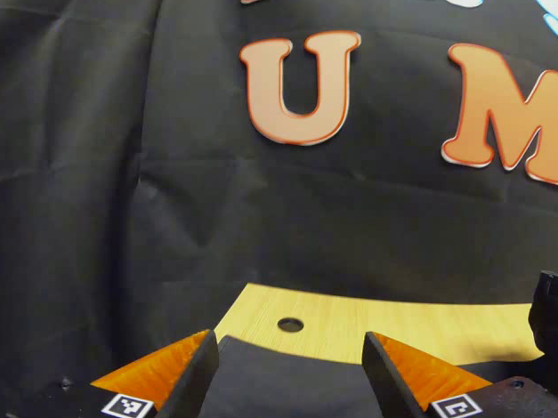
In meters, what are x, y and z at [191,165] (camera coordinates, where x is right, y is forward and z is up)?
(-0.194, 0.604, 0.109)

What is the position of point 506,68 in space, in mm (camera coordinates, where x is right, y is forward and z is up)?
(452, 364, 326)

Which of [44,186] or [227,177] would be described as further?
[227,177]

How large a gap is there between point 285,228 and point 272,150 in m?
0.19

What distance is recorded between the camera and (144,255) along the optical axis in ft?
2.04

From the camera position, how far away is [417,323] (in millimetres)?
493

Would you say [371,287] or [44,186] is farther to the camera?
[371,287]

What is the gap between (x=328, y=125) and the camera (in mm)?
530

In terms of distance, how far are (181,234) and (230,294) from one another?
8.19 inches

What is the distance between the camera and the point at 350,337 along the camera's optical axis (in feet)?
1.52

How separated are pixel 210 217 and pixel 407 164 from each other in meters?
0.45

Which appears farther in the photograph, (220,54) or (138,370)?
(220,54)

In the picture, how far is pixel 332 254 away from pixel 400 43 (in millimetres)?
533

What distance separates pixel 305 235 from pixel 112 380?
1.823 feet

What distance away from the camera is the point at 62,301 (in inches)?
16.72

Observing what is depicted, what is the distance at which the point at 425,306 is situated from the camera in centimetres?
56.2

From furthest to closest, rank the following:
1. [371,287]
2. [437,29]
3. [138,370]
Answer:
[371,287], [437,29], [138,370]

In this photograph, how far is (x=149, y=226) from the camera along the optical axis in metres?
0.62

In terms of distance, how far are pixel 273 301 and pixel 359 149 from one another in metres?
0.41

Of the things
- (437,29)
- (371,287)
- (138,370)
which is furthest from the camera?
(371,287)

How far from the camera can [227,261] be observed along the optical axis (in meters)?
0.67

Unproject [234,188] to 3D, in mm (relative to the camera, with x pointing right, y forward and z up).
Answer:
(-97, 615, 50)

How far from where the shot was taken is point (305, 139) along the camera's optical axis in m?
0.55
